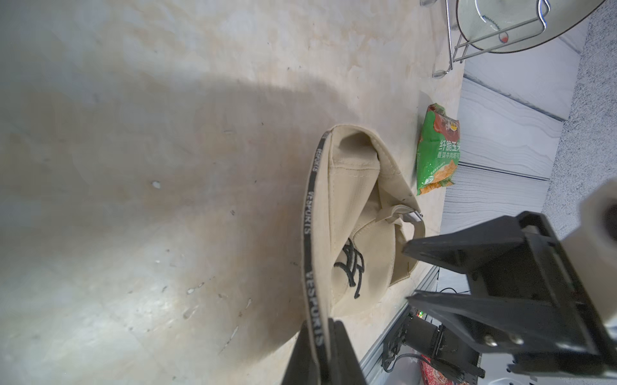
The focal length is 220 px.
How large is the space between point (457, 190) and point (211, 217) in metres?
0.694

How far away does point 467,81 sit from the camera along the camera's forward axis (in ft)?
1.860

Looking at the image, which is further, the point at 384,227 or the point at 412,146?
the point at 412,146

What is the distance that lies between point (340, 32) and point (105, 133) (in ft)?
0.594

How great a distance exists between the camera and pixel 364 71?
0.222m

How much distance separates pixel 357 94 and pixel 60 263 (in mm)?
234

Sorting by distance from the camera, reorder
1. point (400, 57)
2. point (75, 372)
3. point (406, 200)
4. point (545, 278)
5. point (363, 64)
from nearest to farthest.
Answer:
1. point (75, 372)
2. point (545, 278)
3. point (406, 200)
4. point (363, 64)
5. point (400, 57)

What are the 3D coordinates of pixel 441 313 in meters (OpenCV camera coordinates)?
(0.088, 0.072, 0.152)

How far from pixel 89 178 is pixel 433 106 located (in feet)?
1.349

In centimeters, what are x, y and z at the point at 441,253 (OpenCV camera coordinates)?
(10.1, 3.7, 17.4)

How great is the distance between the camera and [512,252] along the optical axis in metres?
0.158

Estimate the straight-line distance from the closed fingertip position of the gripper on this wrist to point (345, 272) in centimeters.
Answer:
7.9

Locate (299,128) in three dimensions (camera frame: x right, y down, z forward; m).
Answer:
(-0.013, -0.055, 0.168)

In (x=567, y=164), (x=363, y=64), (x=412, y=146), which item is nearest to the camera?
(x=363, y=64)

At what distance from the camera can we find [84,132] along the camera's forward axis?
0.086 metres

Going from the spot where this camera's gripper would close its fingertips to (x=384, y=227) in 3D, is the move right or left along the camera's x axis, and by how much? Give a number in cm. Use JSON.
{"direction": "right", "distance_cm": 6.1}

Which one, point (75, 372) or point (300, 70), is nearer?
point (75, 372)

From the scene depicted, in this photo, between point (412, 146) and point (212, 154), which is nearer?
point (212, 154)

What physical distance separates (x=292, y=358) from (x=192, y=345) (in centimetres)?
10.1

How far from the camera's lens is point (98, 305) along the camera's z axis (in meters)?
0.098

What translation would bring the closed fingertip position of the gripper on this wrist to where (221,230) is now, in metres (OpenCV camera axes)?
(-0.059, -0.035, 0.040)

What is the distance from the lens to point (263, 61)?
137 millimetres

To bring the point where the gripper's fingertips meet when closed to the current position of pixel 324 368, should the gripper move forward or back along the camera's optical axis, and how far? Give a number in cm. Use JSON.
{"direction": "back", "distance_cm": 3.0}

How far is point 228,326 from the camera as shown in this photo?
0.496 ft

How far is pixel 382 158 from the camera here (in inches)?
6.66

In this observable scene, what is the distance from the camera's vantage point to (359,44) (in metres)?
0.207

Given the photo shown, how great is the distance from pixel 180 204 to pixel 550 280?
226mm
